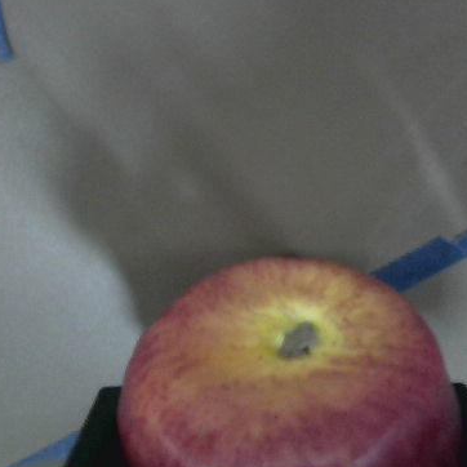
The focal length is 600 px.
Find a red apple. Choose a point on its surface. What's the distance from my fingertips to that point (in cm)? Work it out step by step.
Where the fingertips would meet: pixel (281, 411), depth ≈ 16.0 cm
Red apple: pixel (289, 381), depth ≈ 11.8 cm
Ahead = object depth − fingertip depth = 11.8 − 16.0 = -4.2 cm
Right of the fingertips ≈ -0.1 cm
Down from the fingertips ≈ -2.2 cm
Total distance = √(ahead² + right² + down²) = √((-4.2)² + (-0.1)² + (-2.2)²) = 4.7 cm
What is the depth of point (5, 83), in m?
0.133
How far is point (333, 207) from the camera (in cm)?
14.8
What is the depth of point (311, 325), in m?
0.132
